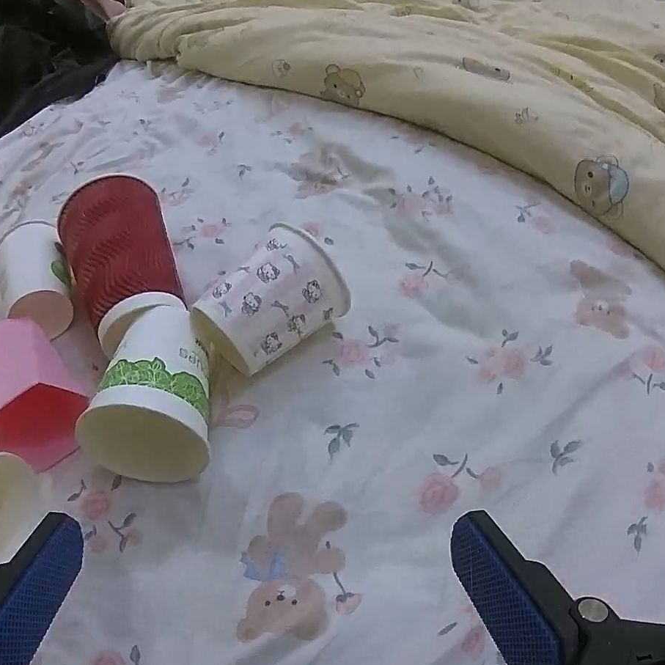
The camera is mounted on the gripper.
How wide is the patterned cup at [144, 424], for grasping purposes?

About 5.7 centimetres across.

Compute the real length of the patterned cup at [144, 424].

around 9.4 centimetres

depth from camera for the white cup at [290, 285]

23.8 centimetres or so.

